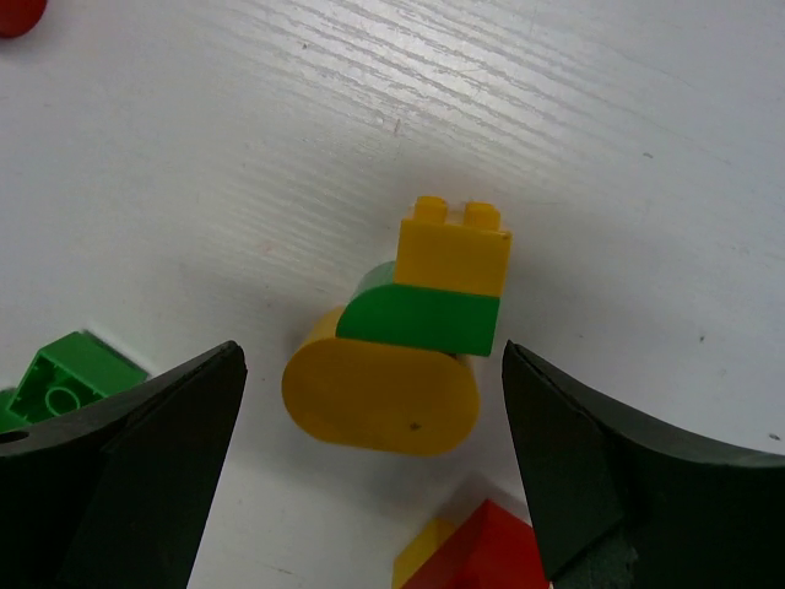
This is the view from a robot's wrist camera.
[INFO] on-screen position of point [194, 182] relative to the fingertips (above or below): above
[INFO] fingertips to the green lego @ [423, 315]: 2.1 cm
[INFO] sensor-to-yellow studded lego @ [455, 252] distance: 13.9 cm
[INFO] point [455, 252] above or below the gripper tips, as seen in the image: above
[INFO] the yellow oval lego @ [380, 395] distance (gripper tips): 1.4 cm
